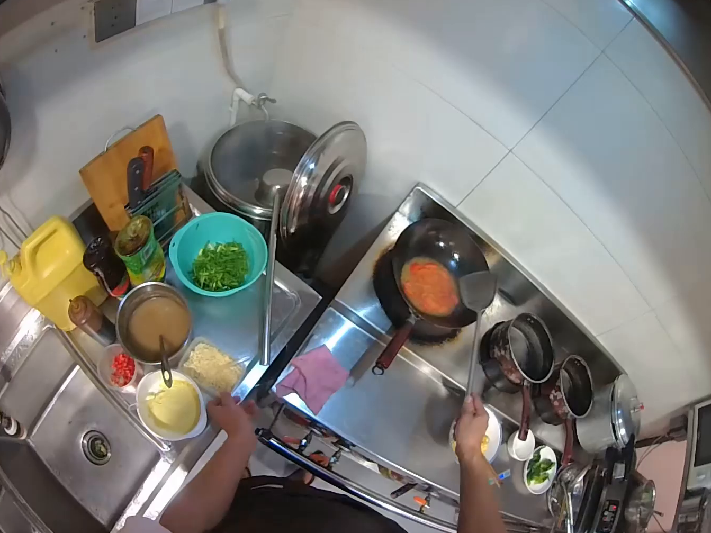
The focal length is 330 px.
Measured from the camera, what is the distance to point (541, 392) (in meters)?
0.932

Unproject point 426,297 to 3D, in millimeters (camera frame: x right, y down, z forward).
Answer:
(210, 91, 941)

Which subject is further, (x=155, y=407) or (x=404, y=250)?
(x=404, y=250)

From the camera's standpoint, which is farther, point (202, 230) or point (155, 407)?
point (202, 230)

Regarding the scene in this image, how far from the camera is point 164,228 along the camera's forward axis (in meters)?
0.664

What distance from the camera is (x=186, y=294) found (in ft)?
2.474

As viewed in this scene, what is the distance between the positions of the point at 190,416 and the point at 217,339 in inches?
8.21

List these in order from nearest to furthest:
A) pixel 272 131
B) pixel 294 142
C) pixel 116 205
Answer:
pixel 116 205 < pixel 272 131 < pixel 294 142

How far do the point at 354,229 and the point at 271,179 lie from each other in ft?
1.755

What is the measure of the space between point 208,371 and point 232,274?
0.805 feet

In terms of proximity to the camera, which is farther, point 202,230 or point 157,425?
point 202,230

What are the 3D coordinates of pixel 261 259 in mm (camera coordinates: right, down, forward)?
(-226, -17, 756)

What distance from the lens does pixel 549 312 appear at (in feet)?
3.658

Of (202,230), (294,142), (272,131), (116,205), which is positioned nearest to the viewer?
(116,205)

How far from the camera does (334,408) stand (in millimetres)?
774

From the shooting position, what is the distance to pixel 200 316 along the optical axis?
0.740 m

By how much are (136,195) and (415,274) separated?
2.528ft

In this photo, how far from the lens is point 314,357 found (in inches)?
31.17

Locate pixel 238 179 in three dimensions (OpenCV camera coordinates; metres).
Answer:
(-0.343, -0.255, 0.886)

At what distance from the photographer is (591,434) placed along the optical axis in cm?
86.4

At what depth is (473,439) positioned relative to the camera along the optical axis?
0.527 metres

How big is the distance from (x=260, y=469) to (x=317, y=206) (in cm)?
116.4

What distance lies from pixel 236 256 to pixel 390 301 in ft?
1.406
